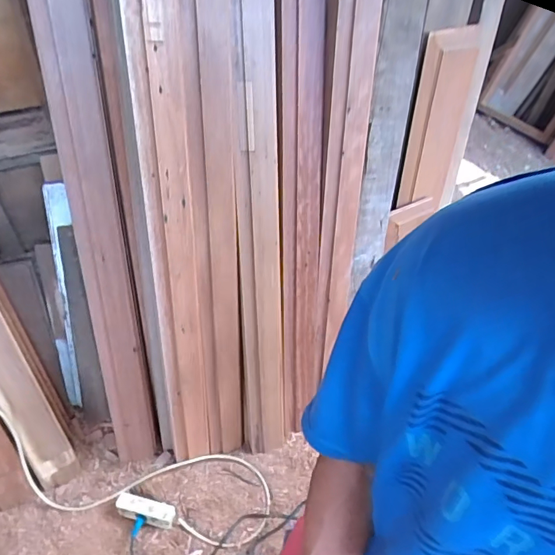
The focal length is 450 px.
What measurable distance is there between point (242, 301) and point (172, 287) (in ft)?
0.648

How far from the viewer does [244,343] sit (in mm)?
1252

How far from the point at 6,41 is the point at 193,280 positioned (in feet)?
2.372

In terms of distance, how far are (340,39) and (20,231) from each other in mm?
1032

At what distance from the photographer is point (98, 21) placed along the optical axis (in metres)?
0.799

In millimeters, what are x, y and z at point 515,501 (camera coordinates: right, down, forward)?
(130, 123, 247)

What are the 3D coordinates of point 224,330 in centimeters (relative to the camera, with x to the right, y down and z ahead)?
(-14.0, 14.1, 119.3)

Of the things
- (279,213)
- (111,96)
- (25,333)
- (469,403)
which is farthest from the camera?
(25,333)

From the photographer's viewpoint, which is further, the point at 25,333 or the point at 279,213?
the point at 25,333

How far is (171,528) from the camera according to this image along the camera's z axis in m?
1.215

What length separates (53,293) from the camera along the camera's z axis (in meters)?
1.397

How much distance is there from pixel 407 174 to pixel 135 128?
0.782m

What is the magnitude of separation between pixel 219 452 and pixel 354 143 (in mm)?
968

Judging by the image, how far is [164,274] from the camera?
1046 millimetres

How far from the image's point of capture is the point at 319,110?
108.3cm

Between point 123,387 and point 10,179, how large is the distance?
2.078 ft

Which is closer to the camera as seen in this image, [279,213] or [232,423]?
[279,213]

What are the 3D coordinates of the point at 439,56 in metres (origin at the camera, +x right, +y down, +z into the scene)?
(0.425, -0.579, 1.183)

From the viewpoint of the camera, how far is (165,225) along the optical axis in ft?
3.245

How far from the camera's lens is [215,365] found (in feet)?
4.049

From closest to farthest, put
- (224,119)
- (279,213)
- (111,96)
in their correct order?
(111,96), (224,119), (279,213)

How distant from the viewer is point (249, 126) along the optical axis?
1.042m

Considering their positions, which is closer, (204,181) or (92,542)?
(204,181)
